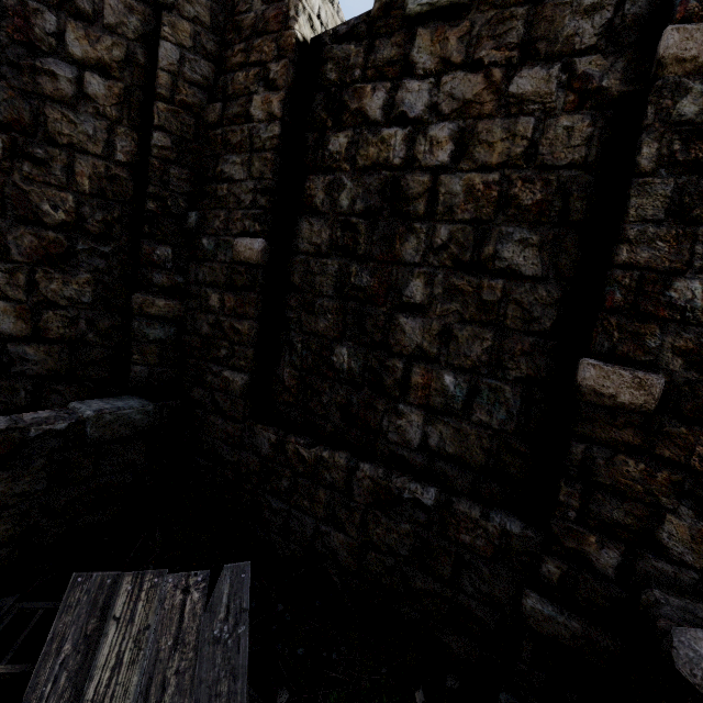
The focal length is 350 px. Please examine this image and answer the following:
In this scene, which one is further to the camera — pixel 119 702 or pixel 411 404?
pixel 411 404

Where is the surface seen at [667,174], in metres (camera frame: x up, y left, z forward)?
(1.24, -2.21, 2.46)

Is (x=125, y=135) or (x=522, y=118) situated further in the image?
(x=125, y=135)

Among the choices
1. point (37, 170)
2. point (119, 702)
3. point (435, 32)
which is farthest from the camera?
point (37, 170)

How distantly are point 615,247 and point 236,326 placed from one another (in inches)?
153

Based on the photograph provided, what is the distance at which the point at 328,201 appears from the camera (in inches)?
161

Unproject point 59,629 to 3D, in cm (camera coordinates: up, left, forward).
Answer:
(-210, 220, 265)

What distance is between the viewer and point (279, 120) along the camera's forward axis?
4.05m

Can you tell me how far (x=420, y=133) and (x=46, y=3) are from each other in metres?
4.39

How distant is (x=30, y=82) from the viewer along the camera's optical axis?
3951mm

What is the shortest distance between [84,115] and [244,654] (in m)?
5.84

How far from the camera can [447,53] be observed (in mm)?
3447

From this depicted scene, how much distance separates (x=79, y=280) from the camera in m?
4.50

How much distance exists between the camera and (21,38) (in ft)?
12.6

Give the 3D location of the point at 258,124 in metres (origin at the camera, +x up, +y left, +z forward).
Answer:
(2.68, 1.10, 4.15)

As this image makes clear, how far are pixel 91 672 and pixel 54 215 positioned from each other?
4.66 metres

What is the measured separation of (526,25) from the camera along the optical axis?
3.13m

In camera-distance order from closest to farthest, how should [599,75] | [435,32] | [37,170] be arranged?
[599,75]
[435,32]
[37,170]

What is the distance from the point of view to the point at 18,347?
14.3 feet

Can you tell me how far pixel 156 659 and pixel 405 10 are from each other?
6140 mm

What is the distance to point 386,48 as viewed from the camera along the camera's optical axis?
374 cm

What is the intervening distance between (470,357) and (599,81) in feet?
8.21

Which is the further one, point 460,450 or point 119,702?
point 460,450
